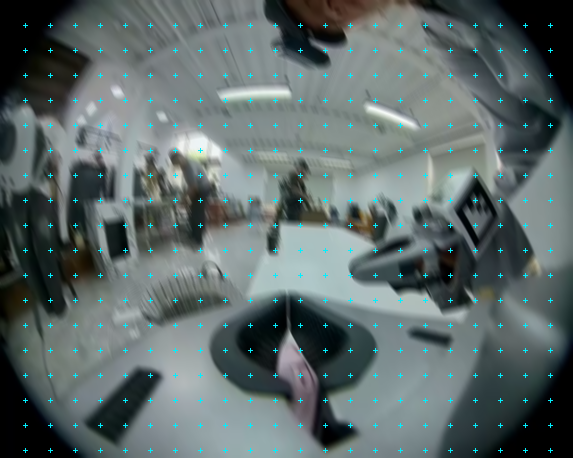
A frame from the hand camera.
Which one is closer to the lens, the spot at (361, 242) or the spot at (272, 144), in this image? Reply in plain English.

The spot at (361, 242) is closer to the camera.

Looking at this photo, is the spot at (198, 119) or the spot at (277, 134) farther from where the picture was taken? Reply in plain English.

The spot at (277, 134) is more distant.

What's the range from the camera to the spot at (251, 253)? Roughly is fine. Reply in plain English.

2.0m, roughly.

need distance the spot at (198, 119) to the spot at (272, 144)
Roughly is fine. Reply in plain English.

2.4m

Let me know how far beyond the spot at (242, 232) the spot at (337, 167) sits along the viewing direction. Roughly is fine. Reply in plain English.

1.7m behind.

